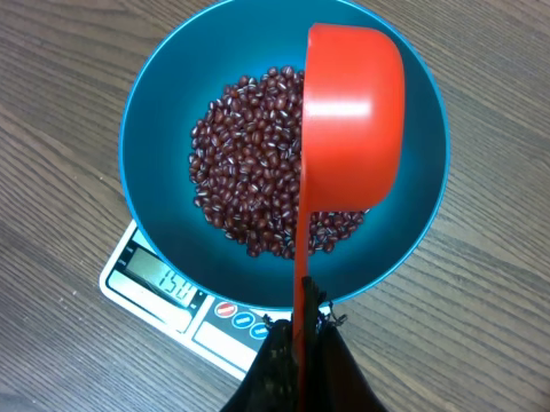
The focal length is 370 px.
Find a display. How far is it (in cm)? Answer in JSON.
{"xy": [146, 267], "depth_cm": 26.1}
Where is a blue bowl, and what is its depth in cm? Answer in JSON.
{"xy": [219, 47], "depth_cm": 21.6}
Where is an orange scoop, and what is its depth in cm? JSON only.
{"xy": [352, 103], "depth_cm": 10.2}
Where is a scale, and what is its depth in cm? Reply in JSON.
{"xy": [219, 327], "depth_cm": 25.8}
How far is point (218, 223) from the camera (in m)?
0.231
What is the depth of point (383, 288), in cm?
28.1
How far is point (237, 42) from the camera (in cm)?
22.1
